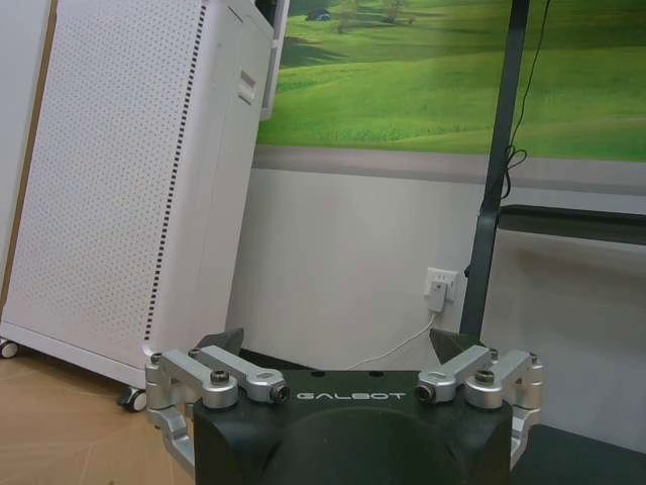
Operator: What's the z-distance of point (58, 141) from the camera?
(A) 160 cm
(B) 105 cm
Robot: (B) 105 cm
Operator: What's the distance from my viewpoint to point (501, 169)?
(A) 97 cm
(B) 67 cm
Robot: (A) 97 cm
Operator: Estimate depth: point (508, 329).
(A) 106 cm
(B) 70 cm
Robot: (A) 106 cm
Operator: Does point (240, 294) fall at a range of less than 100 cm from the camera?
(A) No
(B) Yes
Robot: (A) No
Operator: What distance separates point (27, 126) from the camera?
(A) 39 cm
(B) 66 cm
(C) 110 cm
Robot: (C) 110 cm
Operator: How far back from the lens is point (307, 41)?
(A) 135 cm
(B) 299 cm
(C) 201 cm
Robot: (A) 135 cm
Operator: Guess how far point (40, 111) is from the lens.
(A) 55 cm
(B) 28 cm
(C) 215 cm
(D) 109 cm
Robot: (D) 109 cm
